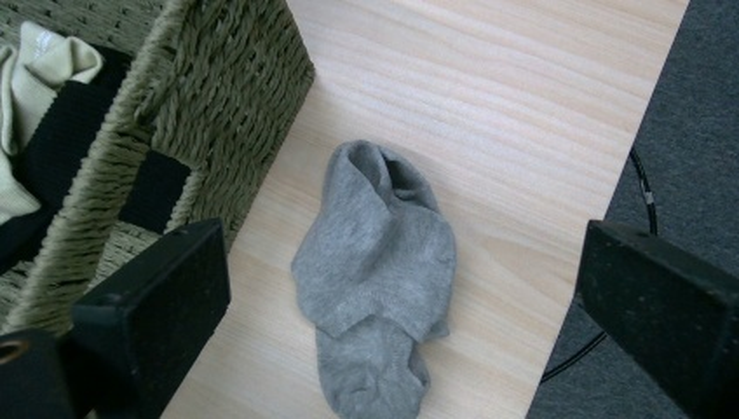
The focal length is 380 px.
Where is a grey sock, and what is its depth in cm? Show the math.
Pixel: (375, 257)
Opposite edges: (294, 271), (449, 290)
Size in pixels = sqrt((449 - 294)^2 + (290 - 271)^2) = 156 px
Physical size ≈ 9.0 cm
Depth = focal length * physical size / size in pixels = 380 * 9.0 / 156 = 21.9 cm
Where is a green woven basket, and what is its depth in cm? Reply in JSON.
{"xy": [208, 102], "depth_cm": 15.1}
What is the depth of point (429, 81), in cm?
23.3
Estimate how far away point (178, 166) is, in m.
0.20
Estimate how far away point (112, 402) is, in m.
0.06
